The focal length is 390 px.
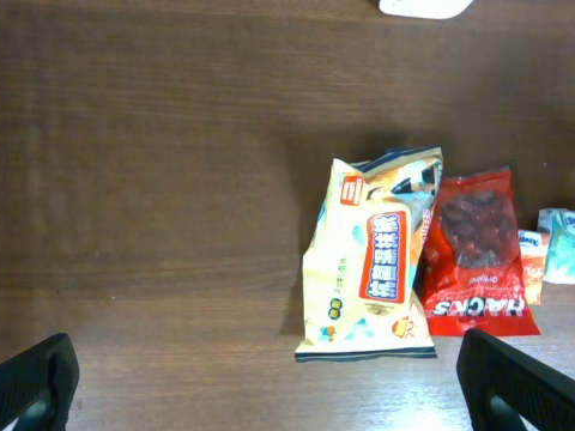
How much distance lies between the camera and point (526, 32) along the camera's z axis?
0.433m

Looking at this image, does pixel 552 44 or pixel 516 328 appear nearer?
pixel 516 328

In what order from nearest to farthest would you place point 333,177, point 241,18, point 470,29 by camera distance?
point 333,177, point 241,18, point 470,29

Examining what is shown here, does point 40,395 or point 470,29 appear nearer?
point 40,395

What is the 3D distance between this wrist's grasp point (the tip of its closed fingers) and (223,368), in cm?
32.2

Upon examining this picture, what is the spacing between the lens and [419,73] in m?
0.414

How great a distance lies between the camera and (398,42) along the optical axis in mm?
410

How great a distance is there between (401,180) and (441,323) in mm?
155

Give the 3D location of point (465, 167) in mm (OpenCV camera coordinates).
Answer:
(190, -52, 424)

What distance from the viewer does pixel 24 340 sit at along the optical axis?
0.358 metres

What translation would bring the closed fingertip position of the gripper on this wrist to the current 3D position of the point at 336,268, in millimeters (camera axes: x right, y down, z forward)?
(49, 15, 266)

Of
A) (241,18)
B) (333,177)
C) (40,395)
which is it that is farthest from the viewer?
(241,18)

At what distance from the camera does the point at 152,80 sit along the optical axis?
0.373 m

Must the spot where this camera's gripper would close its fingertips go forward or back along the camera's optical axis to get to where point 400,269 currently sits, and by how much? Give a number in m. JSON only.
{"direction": "forward", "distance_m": 0.259}

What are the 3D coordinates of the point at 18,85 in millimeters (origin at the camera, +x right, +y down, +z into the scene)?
(-254, -123, 353)

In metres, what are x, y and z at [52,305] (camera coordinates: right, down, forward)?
(-0.226, 0.087, 0.361)

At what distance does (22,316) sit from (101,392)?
105 mm

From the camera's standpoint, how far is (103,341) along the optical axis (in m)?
0.369

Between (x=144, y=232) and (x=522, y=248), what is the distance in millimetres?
384

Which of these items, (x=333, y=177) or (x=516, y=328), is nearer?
(x=333, y=177)

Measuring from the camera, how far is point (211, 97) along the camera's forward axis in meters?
0.382

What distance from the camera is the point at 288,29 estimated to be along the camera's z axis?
1.285ft

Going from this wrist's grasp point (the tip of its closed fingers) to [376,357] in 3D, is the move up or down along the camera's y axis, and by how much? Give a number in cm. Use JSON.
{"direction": "down", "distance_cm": 10.2}

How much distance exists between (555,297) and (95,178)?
507 mm

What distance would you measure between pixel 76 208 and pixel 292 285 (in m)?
0.224

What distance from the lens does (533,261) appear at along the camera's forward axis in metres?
0.408

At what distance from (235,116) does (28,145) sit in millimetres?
198
